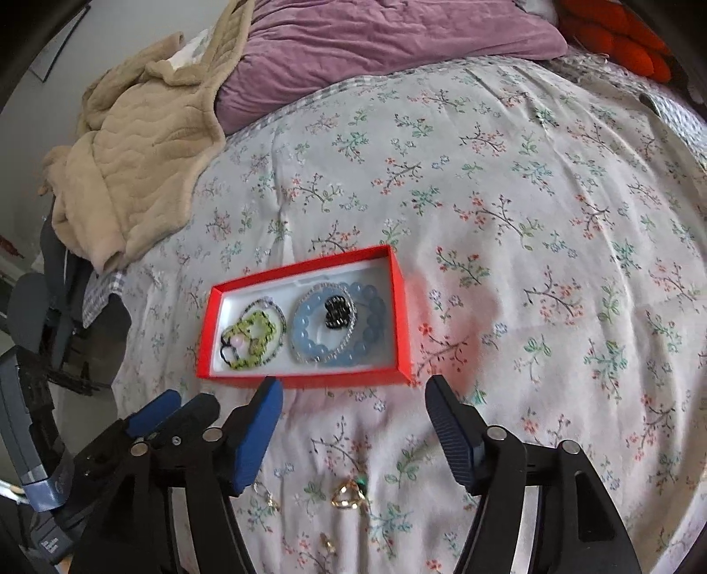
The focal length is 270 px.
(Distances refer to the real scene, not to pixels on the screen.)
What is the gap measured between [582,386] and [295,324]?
0.231 metres

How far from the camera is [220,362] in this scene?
22.5 cm

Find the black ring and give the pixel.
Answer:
[337, 312]

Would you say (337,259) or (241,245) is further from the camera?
(241,245)

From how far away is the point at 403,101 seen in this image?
0.922 feet

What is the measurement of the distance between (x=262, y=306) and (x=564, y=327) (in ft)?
0.840

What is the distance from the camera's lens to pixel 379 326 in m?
0.188

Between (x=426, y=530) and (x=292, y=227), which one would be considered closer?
(x=426, y=530)

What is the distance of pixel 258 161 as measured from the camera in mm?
342

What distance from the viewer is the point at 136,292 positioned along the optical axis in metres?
0.486

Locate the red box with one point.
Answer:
[404,318]

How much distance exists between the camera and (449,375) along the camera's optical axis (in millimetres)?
192

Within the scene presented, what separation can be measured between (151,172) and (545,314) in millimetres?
732

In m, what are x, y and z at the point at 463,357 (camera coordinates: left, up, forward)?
(-0.081, -0.036, 0.191)

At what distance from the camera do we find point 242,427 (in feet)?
0.261

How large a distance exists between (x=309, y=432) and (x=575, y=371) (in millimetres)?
218

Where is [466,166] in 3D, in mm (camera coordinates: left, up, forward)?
(-121, 156, 247)

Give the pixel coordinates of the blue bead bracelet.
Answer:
[305, 340]

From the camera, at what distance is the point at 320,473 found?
0.649 ft

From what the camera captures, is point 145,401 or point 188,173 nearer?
point 145,401
